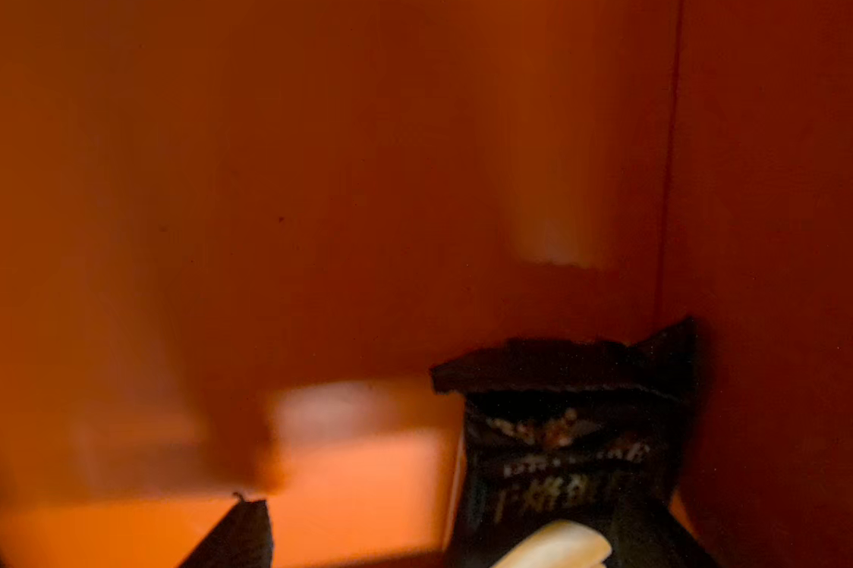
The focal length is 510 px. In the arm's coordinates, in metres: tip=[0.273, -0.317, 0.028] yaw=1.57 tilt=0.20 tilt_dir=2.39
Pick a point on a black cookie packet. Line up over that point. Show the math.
Black cookie packet: pixel (542, 493)
Going straight down, the gripper lands at: (445, 523)
Error right in the image ≈ 0.017 m
Error up in the image ≈ 0.009 m
Image right, in the arm's axes = (cos(yaw), sin(yaw)) = (cos(1.57), sin(1.57)) = (0.001, 1.000)
Image up, in the arm's axes = (-sin(yaw), cos(yaw)) = (-1.000, 0.001)
Move = error right * image right + error up * image up = 0.017 * (0.001, 1.000) + 0.009 * (-1.000, 0.001) = (-0.009, 0.017) m
Goal = tip + move = (0.273, -0.317) + (-0.009, 0.017) = (0.264, -0.300) m
Length of the move = sqrt((-0.009)^2 + 0.017^2) = 0.019 m
Already lined up (within 0.02 m)? 0.019 < 0.02, so yes
